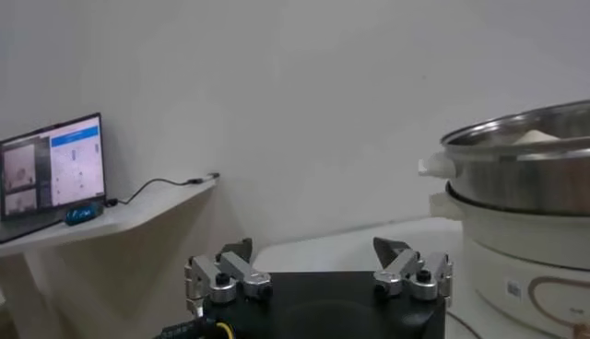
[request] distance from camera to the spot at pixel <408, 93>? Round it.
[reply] 27 in, roughly.
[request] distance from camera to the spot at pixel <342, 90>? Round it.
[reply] 28 in, roughly.
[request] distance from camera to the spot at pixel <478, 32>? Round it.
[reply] 25 in, roughly.
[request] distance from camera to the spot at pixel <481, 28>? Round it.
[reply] 25 in, roughly.
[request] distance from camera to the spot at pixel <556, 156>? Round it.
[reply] 11 in, roughly.
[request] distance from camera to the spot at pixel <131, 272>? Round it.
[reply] 36 in, roughly.
